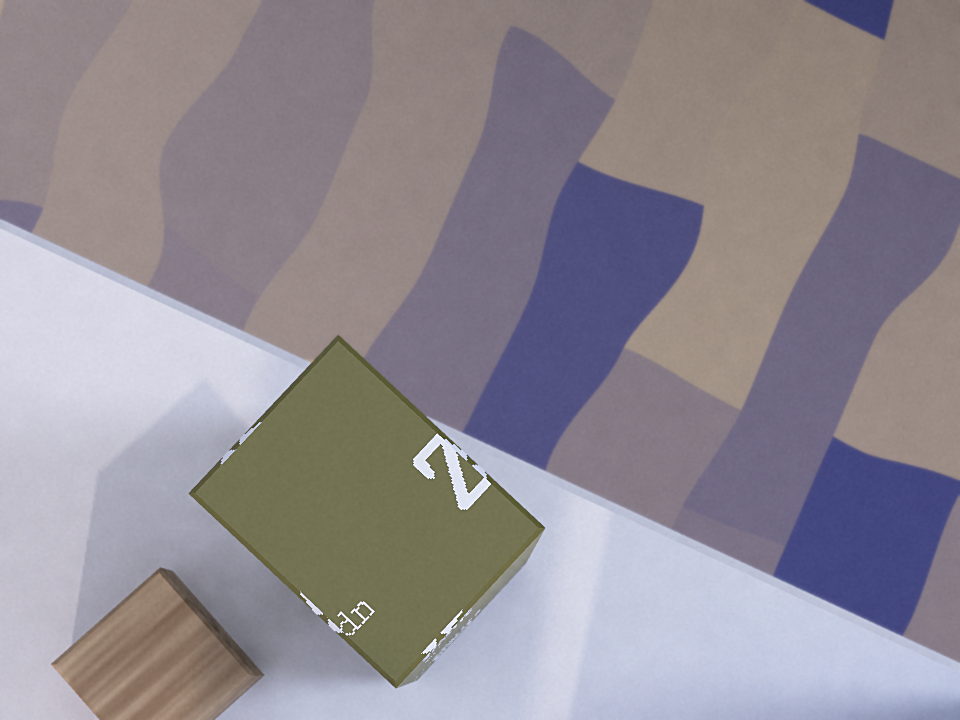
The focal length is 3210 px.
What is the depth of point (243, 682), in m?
0.65
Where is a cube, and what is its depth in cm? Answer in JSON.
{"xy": [158, 658], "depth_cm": 64.6}
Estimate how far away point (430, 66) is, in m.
1.45
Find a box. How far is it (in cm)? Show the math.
Position in the image: (370, 514)
Endpoints: (296, 593), (445, 434)
Size in the image = sqrt((445 - 296)^2 + (593 - 434)^2) = 218 px
Real size ≈ 3.3 cm
Depth = focal length * real size / size in the image = 3210 * 3.3 / 218 = 48.6 cm
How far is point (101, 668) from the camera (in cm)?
64.6
